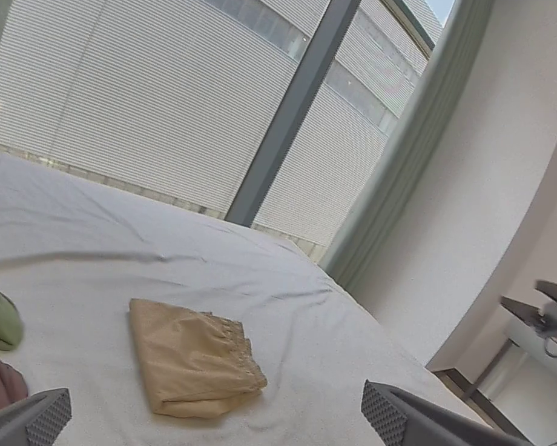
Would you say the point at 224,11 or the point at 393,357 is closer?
the point at 393,357

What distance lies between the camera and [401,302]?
208.7 cm

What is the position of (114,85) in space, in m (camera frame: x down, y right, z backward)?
(-0.599, -0.675, -1.151)

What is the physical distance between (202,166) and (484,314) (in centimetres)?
220.8

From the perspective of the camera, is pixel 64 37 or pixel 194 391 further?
pixel 64 37

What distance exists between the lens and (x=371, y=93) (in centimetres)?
188.6

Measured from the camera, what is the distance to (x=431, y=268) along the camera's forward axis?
2025mm

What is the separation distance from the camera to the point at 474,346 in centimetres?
227.1

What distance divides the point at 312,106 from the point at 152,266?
1.278 meters

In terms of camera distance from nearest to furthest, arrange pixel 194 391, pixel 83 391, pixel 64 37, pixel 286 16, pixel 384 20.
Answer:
pixel 83 391, pixel 194 391, pixel 64 37, pixel 286 16, pixel 384 20

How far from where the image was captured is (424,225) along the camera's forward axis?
6.941 ft

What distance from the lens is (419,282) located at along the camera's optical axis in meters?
2.048

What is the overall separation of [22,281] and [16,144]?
91.2 cm

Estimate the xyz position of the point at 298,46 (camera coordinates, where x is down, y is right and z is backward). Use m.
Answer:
(-0.947, 0.135, -1.590)

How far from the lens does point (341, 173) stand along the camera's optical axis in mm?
1990

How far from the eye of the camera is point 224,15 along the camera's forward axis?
51.44 inches

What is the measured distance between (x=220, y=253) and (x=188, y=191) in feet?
1.848

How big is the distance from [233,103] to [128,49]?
0.575m

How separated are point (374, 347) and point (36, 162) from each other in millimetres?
1546

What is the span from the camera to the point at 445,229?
79.82 inches

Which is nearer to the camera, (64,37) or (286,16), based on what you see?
(64,37)

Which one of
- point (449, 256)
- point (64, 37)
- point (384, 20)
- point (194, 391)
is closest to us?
point (194, 391)

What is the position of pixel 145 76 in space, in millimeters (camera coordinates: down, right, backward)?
(-650, -558, -1213)
